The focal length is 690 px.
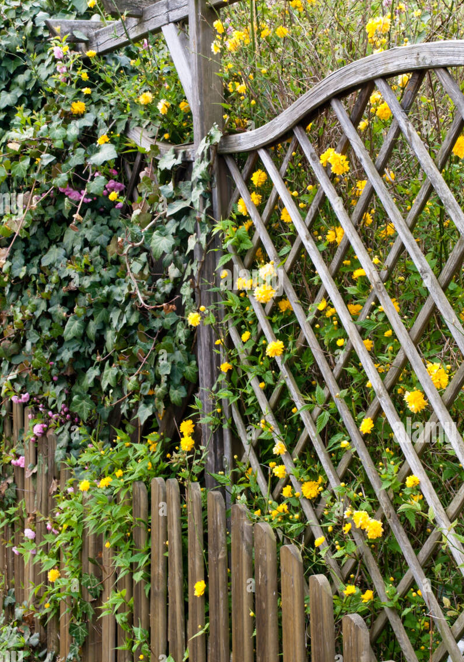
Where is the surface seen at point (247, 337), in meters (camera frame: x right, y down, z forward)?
(0.05, 0.02, 2.16)

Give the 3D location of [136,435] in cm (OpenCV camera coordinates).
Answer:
(-38, 41, 275)

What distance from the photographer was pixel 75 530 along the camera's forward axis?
105 inches

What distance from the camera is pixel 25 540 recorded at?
3.19 meters

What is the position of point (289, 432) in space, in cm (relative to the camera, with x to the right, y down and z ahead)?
(18, 32, 217)

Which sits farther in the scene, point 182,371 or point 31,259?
point 31,259

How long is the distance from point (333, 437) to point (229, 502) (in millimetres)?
625

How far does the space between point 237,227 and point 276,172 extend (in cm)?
27

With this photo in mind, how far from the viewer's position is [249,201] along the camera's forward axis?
2139mm

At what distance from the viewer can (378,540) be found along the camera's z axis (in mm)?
1895

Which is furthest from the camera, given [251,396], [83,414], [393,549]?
[83,414]

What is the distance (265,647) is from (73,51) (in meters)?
2.37

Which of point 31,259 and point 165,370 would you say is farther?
point 31,259

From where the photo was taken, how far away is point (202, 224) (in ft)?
7.56

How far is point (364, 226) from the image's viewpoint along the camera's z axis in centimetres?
202

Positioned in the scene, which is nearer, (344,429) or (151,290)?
(344,429)

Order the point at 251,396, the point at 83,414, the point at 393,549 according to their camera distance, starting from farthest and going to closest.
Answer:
1. the point at 83,414
2. the point at 251,396
3. the point at 393,549

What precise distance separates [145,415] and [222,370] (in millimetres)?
393

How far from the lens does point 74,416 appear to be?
2.98 metres

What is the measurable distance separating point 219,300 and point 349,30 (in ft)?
3.15

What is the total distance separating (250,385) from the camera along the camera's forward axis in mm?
2198

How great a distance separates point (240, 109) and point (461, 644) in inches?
70.9

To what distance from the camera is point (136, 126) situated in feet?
8.49
